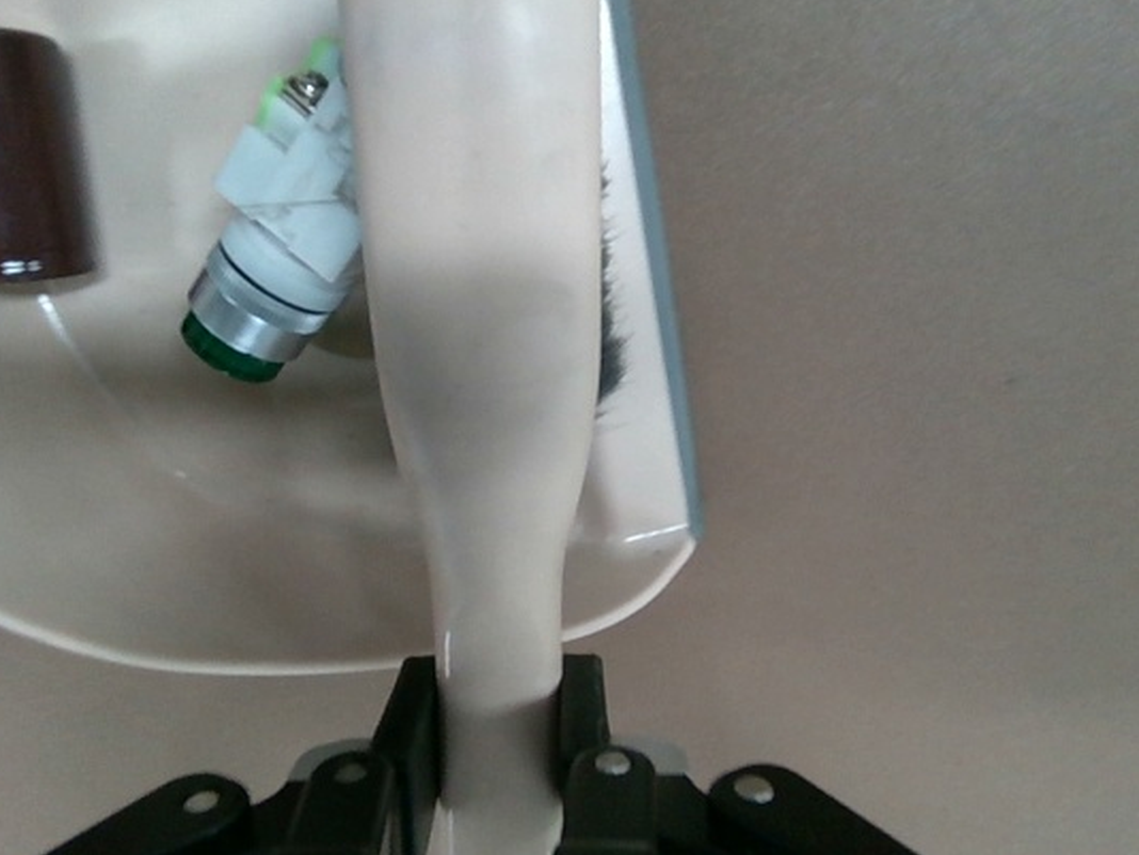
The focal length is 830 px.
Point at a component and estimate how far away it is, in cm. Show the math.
Pixel: (274, 250)
Edge pixels: (249, 379), (334, 45)
Span in the image = √((334 - 249)² + (379 - 45)²) = 345 px
True span ≈ 7.1 cm
Depth = focal length × true span / span in the image = 830 × 7.1 / 345 = 17.1 cm
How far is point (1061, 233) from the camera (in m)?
0.175
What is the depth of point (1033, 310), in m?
0.181
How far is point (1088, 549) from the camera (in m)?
0.194
